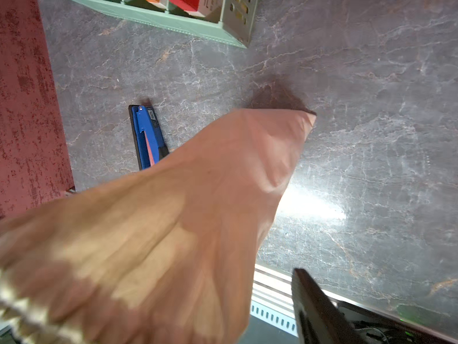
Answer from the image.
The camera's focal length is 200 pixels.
Relative to where the gripper currently aims, the green file organiser at x=171, y=21 lies 90 mm to the left and 139 mm up.
In the pointing direction, the distance still to close between the jaws and the green file organiser at x=171, y=21 is 260 mm.
Compared with the jaws, the blue stapler at x=147, y=135 is off to the left.
Along the gripper's pointing direction, the blue stapler at x=147, y=135 lies ahead of the fingertips by 323 mm.
